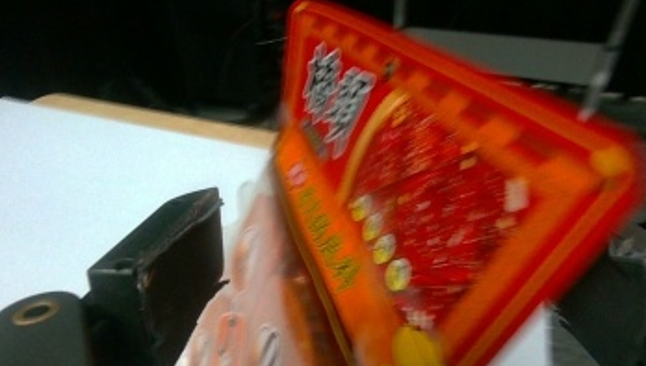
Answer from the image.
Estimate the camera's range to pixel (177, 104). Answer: The depth is 172.1 centimeters.
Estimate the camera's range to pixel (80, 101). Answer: The depth is 67.9 centimeters.
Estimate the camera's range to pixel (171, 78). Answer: The depth is 164.6 centimeters.
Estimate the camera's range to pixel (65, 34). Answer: The depth is 141.2 centimeters.
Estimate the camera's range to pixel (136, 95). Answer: The depth is 164.2 centimeters.
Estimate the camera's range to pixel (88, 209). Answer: The depth is 43.1 centimeters.
